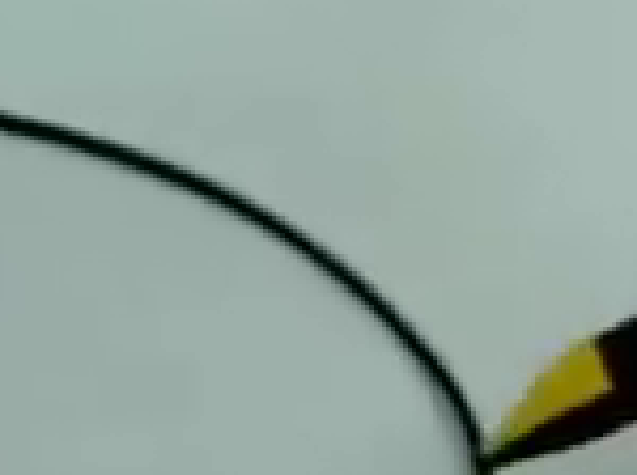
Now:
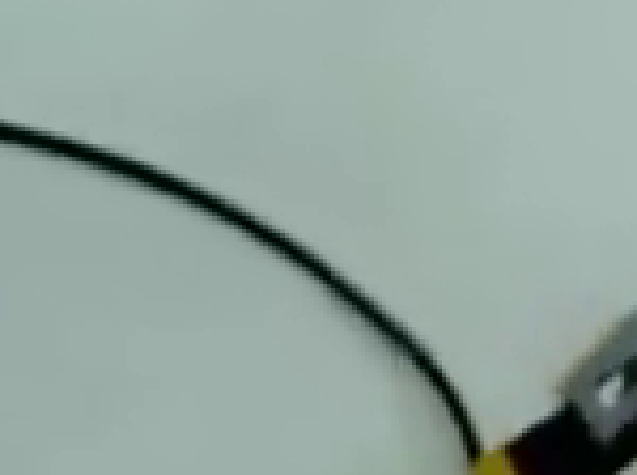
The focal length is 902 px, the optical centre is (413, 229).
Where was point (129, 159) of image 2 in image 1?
[158, 162]
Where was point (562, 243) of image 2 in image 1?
[580, 261]
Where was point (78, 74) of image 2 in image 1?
[109, 76]
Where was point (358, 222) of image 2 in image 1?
[381, 233]
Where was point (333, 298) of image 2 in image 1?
[354, 307]
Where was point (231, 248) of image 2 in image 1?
[255, 253]
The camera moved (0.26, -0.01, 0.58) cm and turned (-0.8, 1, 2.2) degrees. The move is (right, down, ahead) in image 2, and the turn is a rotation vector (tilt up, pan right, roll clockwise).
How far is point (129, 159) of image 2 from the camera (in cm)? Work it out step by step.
Match in image 1: (158, 162)
Lens distortion: too large to triangulate
Estimated depth ≈ 33.6 cm
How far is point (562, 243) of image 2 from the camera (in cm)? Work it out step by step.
Match in image 1: (580, 261)
Lens distortion: small
With the camera's turn undone = (580, 261) rotated by (0.8, -1, -2.2) degrees = (565, 242)
Parallax in x = 565 − 562 = 3 px, too small to triangulate
Estimated depth ≈ 43.3 cm
